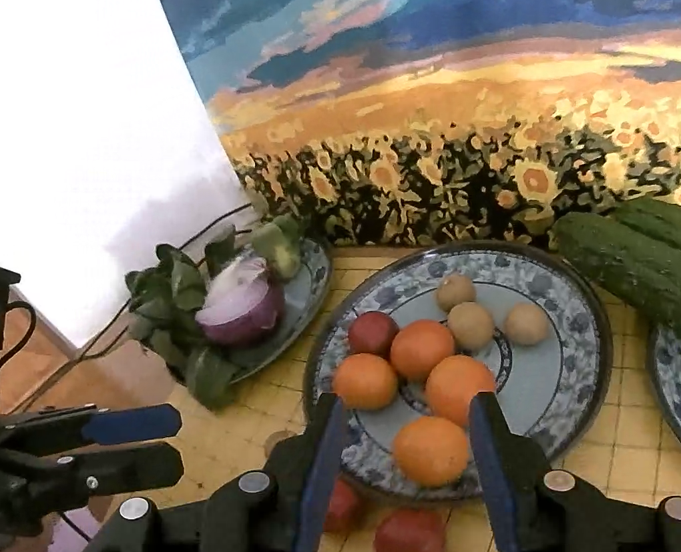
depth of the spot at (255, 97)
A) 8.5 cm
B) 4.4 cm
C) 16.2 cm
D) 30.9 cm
D
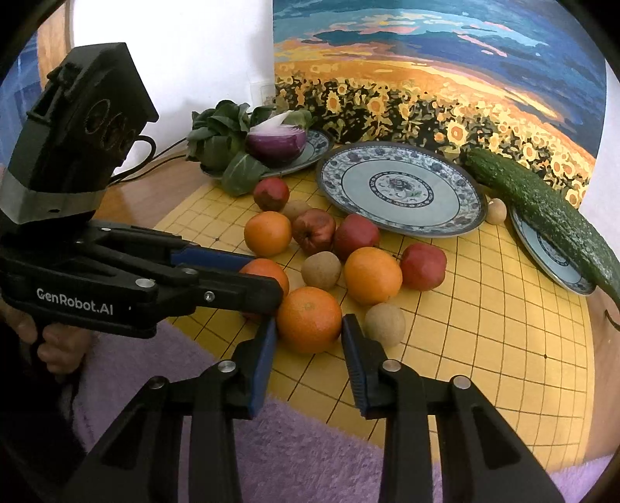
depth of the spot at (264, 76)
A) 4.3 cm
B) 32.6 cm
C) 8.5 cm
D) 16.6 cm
B
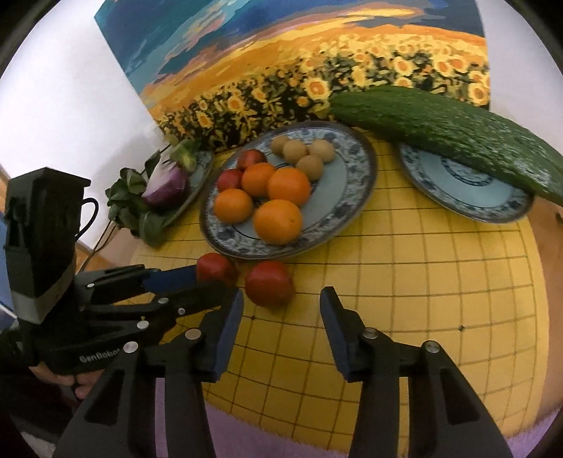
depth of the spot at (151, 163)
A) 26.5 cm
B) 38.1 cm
A
